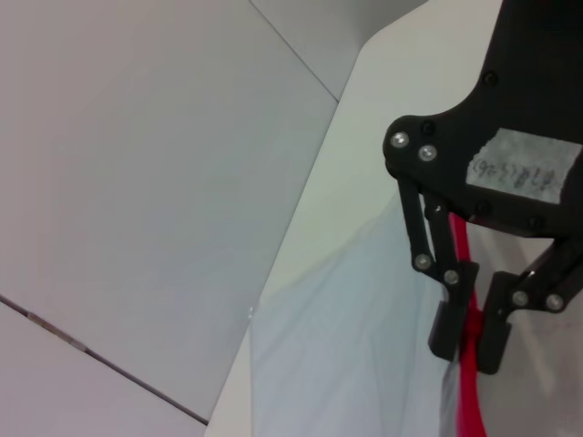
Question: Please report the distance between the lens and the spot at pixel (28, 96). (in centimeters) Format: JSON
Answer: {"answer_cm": 37.7}

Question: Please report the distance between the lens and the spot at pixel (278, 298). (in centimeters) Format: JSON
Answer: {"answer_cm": 45.9}

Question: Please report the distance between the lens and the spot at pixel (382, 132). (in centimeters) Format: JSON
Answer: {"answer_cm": 51.4}

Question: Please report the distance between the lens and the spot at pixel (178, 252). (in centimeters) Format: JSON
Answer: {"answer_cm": 43.7}

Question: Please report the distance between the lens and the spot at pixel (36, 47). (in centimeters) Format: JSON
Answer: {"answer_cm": 38.7}

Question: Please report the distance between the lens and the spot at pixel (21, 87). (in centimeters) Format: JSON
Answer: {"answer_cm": 37.5}

